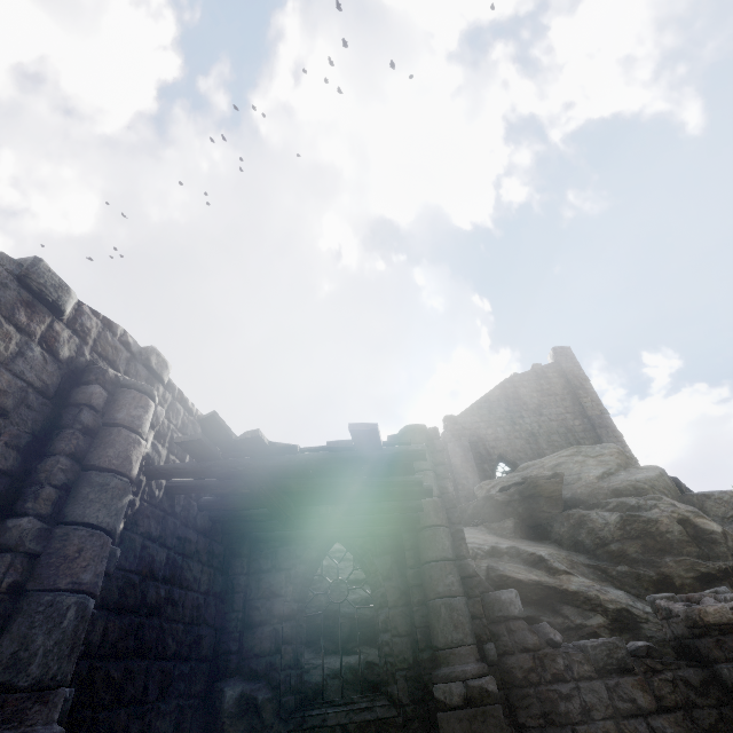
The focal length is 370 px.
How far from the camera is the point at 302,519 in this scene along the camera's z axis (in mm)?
7598

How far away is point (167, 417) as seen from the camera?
6559 millimetres

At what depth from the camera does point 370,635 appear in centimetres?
901

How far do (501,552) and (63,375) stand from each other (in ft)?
37.8

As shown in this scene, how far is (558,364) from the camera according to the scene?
87.7 ft

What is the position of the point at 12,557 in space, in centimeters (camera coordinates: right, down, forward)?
(-332, 179, 344)

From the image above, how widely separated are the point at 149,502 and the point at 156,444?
907 mm

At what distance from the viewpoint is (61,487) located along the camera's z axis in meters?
4.01

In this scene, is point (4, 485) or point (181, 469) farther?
point (181, 469)

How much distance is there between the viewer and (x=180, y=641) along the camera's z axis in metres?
5.95

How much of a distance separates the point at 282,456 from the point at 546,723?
6.16 m

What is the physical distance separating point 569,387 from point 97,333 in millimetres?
27107

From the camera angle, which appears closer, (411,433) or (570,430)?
(411,433)

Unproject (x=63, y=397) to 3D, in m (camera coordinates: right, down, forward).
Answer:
(-3.75, 0.39, 4.54)

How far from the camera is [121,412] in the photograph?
484cm

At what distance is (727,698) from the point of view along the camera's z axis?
583 cm

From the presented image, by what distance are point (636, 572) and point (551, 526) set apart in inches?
117

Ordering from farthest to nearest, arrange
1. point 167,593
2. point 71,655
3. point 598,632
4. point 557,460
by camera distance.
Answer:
1. point 557,460
2. point 598,632
3. point 167,593
4. point 71,655

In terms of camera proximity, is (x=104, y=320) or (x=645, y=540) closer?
(x=104, y=320)

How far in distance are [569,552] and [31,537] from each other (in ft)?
44.7

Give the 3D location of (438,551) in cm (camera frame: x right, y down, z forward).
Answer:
(141, 363, 720)

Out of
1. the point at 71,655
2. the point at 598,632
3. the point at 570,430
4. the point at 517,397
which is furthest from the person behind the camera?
the point at 517,397

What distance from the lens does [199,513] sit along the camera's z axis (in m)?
7.10
